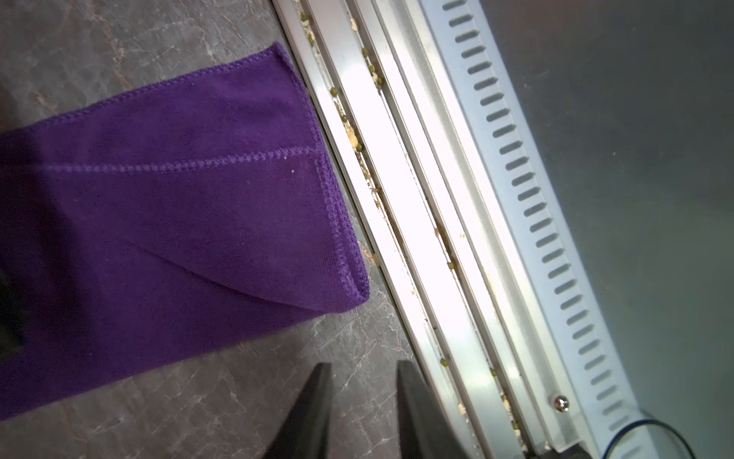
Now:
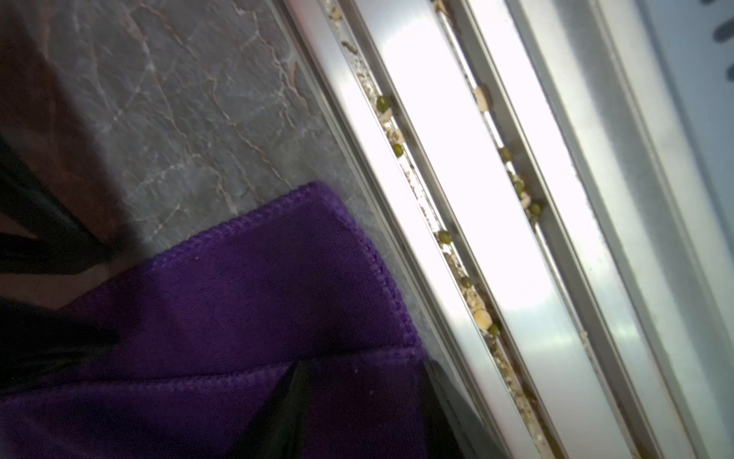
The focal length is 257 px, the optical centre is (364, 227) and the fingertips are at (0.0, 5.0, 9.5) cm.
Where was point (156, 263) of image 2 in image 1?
[162, 85]
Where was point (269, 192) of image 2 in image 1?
[234, 46]
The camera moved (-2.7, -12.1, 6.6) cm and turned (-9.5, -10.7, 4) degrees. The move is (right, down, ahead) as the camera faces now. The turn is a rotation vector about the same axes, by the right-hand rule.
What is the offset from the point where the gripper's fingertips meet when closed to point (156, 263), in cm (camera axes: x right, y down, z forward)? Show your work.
Match in image 1: (162, 85)
Lens distortion: small, but non-square pixels can throw off triangulation
Depth by eye ≈ 10.3 cm
Right of the camera = (x - centre x) * depth / focal length = (156 - 364) * 10.3 / 257 = -8.3 cm
Down from the camera = (y - centre y) * depth / focal length = (263 - 227) * 10.3 / 257 = 1.4 cm
From the fingertips = (right, down, depth) - fingertips = (-8.3, 1.4, 10.3) - (0.0, 5.0, 9.5) = (-8.3, -3.6, 0.8) cm
Between the fingers? no
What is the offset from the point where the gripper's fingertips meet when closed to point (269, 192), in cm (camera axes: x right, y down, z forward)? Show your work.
Match in image 1: (234, 46)
Lens distortion: small, but non-square pixels can throw off triangulation
Depth by eye ≈ 9.6 cm
Right of the camera = (x - centre x) * depth / focal length = (269 - 364) * 9.6 / 257 = -3.5 cm
Down from the camera = (y - centre y) * depth / focal length = (192 - 227) * 9.6 / 257 = -1.3 cm
From the fingertips = (right, down, depth) - fingertips = (-3.5, -1.3, 9.6) - (0.0, 5.0, 9.5) = (-3.5, -6.3, 0.1) cm
Between the fingers? no
